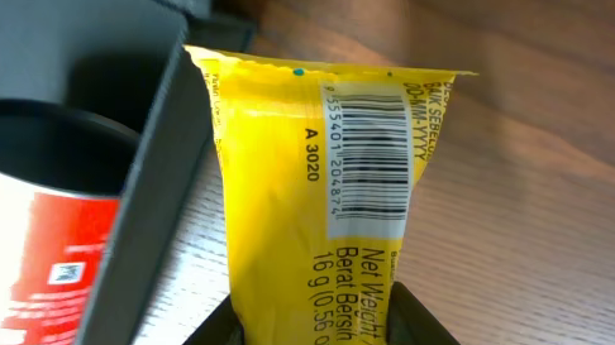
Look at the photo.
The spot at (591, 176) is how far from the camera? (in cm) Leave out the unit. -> 18.2
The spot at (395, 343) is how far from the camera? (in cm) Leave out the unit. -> 7.9
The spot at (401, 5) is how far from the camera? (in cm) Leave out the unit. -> 16.1
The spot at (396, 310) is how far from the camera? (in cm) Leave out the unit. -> 7.9
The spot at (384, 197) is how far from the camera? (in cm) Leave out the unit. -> 7.5
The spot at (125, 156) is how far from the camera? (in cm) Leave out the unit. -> 14.5
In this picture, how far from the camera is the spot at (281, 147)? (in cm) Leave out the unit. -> 7.1
